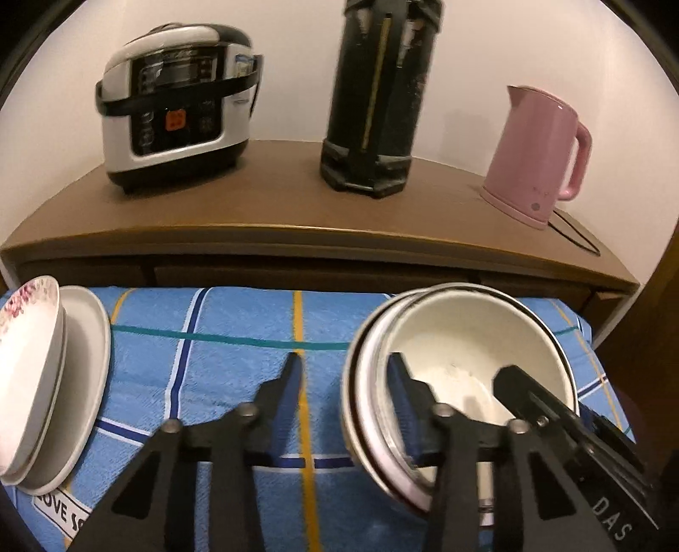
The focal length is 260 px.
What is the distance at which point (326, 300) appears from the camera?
20.7 cm

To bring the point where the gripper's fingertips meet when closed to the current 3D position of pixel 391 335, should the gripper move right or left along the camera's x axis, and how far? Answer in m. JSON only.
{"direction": "right", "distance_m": 0.021}

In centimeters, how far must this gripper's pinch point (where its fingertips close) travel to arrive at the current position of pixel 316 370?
3.6

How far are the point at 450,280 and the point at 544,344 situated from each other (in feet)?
0.48

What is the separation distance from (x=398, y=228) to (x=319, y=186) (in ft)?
0.37

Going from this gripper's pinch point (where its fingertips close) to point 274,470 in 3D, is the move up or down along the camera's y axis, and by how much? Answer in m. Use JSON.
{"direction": "down", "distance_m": 0.057}

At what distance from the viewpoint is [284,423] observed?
0.08 meters

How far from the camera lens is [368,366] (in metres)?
0.10

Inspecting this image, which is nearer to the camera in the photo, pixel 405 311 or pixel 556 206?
pixel 405 311

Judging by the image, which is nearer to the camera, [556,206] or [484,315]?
[484,315]

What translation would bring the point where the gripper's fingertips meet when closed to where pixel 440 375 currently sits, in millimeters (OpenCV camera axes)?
(59, 15, 13)

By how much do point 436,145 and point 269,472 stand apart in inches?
25.85

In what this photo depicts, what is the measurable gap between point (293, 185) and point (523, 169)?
34.4 centimetres

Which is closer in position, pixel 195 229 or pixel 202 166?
pixel 195 229

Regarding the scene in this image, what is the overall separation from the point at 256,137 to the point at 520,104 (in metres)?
0.52

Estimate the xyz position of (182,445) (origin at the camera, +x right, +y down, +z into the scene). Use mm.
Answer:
(-48, 46, 58)

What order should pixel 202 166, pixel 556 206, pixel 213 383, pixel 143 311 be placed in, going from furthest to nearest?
pixel 556 206 → pixel 202 166 → pixel 143 311 → pixel 213 383

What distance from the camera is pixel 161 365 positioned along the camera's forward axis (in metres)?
0.14

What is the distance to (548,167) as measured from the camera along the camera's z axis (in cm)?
27.6

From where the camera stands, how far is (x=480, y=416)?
0.13 metres

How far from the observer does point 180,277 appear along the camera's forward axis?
0.709ft

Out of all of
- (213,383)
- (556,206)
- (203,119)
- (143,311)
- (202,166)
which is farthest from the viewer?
(556,206)

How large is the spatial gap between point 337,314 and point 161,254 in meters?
0.17

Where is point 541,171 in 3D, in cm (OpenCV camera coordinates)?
(31.1, -18.9, 28.4)

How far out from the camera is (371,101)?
0.20 meters

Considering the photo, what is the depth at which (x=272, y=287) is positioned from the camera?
23.1cm

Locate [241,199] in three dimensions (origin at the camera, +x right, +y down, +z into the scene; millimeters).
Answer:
(-98, -90, 229)
